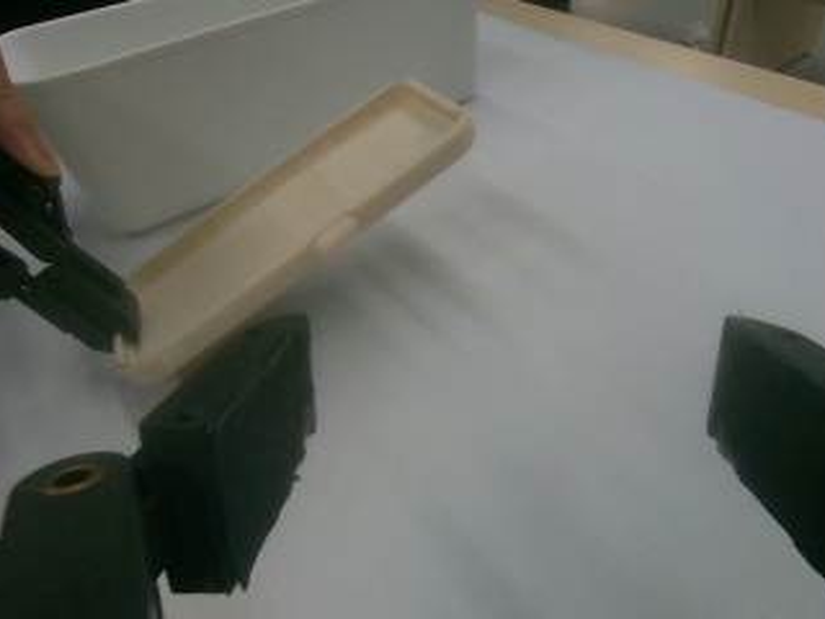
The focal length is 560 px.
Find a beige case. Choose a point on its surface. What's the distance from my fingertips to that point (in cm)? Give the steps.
Where the fingertips would meet: at (505, 342), depth ≈ 11.2 cm
Beige case: at (274, 230), depth ≈ 25.9 cm
Forward = object depth - fingertip depth = 25.9 - 11.2 = 14.7 cm
Right of the fingertips ≈ -9.5 cm
Down from the fingertips ≈ -4.3 cm
Total distance = sqrt(forward^2 + right^2 + down^2) = sqrt(14.7^2 + (-9.5)^2 + (-4.3)^2) = 18.0 cm
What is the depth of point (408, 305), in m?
0.264
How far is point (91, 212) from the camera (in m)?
0.347
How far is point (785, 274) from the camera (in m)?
0.258
